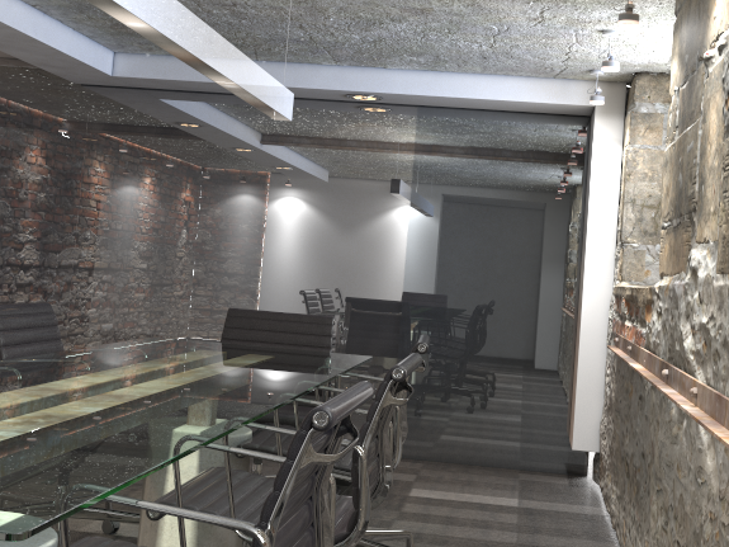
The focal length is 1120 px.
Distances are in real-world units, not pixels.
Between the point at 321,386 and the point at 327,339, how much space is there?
1274mm

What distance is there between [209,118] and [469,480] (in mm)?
2572

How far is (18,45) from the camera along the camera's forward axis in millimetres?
5544

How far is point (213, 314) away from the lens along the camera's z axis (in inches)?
261

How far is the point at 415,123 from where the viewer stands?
21.2 feet

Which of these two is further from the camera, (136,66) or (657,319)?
(136,66)

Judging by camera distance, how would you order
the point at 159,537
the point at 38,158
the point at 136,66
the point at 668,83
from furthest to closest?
the point at 38,158 → the point at 136,66 → the point at 668,83 → the point at 159,537

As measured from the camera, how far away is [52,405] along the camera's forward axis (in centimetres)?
249

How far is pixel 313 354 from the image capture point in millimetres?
4372

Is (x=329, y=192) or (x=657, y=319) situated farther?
(x=329, y=192)

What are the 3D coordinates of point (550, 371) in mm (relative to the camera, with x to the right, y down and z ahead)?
(1046, 546, 6332)

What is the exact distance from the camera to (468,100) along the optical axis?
20.1 ft

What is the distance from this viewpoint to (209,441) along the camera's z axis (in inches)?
86.4

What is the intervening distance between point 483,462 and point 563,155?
179cm

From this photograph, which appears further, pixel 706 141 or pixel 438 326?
pixel 438 326

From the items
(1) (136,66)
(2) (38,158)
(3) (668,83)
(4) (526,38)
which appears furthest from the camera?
(2) (38,158)

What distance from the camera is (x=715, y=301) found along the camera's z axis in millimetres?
2716

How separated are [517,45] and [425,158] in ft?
4.45

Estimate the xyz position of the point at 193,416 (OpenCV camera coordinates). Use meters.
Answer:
(-0.37, 0.31, 2.47)

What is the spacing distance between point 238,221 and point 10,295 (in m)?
1.45

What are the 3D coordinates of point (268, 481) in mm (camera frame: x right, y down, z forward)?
(-263, 567, 3143)

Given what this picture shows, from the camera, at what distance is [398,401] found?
274 cm

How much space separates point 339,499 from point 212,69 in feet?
4.40
